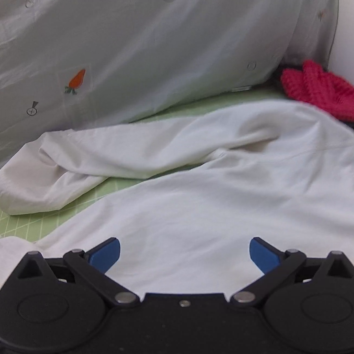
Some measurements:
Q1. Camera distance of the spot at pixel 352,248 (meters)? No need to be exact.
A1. Around 0.17m

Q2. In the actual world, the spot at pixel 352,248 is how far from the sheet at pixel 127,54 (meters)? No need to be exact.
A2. Around 0.52m

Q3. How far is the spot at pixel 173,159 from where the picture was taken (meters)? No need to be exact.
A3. Around 0.30m

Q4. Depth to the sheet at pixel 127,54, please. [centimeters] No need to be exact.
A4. Around 36cm

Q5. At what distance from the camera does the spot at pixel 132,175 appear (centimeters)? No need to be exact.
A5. Around 32cm

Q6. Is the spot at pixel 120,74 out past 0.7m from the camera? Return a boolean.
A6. False

